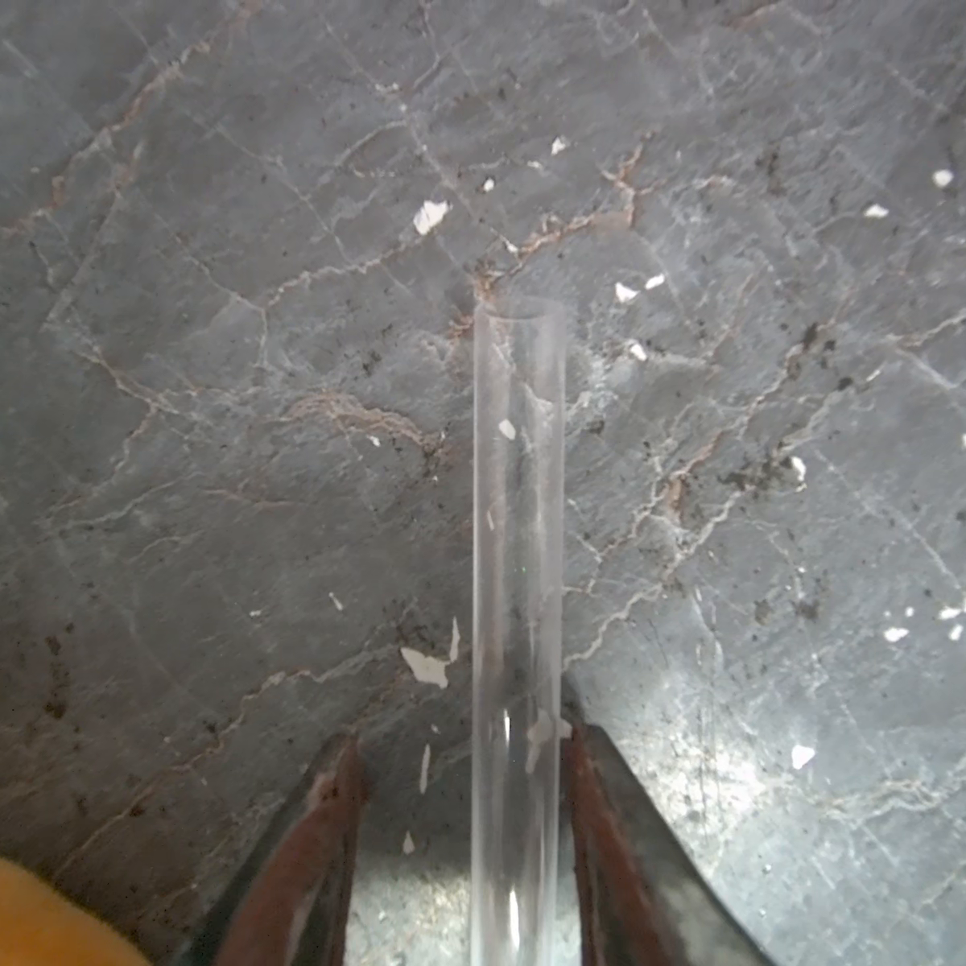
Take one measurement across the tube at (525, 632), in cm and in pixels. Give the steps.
Physical span ≈ 1.6 cm
Edge pixels: (473, 631), (560, 633)
Apparent span = sqrt((560 - 473)^2 + (633 - 631)^2) = 87 px
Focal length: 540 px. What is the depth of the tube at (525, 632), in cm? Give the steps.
Depth = focal length * physical span / apparent span = 540 * 1.6 / 87 = 9.9 cm
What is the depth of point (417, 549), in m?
0.098
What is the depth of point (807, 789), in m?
0.098
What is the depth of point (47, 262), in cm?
9.8
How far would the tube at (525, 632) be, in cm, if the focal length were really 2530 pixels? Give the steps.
Depth = focal length * physical span / apparent span = 2530 * 1.6 / 87 = 46.5 cm
